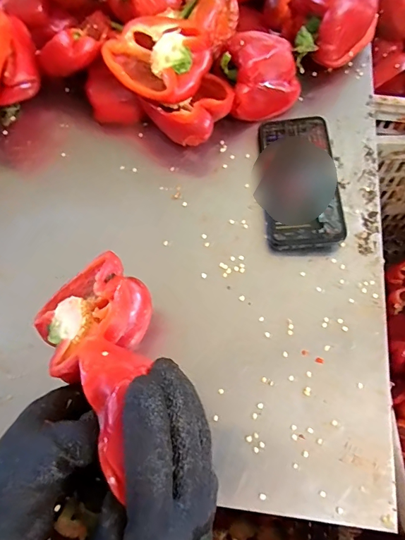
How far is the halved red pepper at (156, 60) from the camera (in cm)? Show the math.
Endpoints: (102, 57), (212, 57)
True size ≈ 12.2 cm
Size in pixels = 212 - 102 = 110 px
Focal length ≈ 400 px
Depth = focal length * true size / size in pixels = 400 * 12.2 / 110 = 44.4 cm
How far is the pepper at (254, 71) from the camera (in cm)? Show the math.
Endpoints: (258, 31), (258, 121)
True size ≈ 10.6 cm
Size in pixels = 121 - 31 = 90 px
Depth = focal length * true size / size in pixels = 400 * 10.6 / 90 = 47.1 cm
